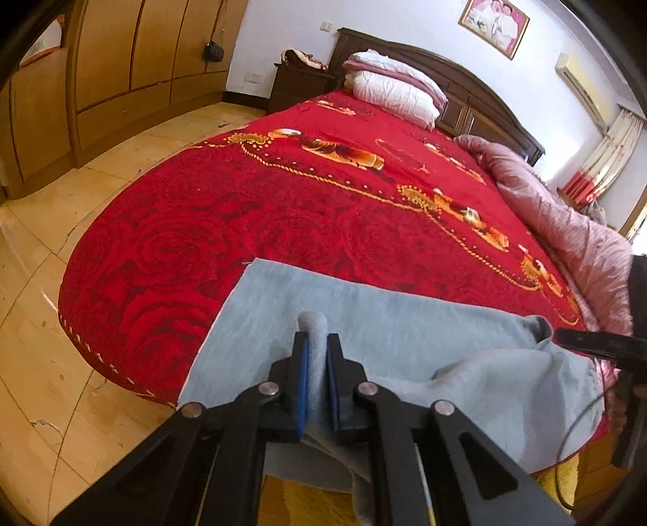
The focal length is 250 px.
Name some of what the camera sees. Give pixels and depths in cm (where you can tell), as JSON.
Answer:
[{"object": "dark headboard", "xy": [464, 81]}, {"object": "pink quilt", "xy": [566, 211]}, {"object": "tiled floor", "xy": [60, 384]}, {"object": "red rose-patterned blanket", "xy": [282, 194], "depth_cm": 24.8}]

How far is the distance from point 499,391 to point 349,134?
0.572 metres

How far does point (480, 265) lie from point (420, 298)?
0.563ft

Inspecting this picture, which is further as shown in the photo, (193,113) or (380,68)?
(193,113)

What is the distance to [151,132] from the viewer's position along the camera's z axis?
1.185 meters

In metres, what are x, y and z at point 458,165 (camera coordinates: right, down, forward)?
(0.567, -0.431, 0.775)

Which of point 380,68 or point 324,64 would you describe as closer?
point 380,68

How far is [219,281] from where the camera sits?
0.161 m

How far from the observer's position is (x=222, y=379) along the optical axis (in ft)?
0.405

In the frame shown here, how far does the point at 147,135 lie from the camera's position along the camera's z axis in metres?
1.155

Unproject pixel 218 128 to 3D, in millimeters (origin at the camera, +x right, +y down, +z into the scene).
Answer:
(-667, -1037, 1422)

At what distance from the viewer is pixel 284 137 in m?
0.358

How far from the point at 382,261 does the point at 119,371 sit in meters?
0.230

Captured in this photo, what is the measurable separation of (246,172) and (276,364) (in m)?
0.241

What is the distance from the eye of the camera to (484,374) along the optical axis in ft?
0.432

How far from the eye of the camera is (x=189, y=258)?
16.6 cm

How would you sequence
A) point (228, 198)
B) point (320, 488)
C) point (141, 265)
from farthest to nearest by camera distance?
point (228, 198) > point (141, 265) > point (320, 488)

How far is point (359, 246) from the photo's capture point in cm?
22.4
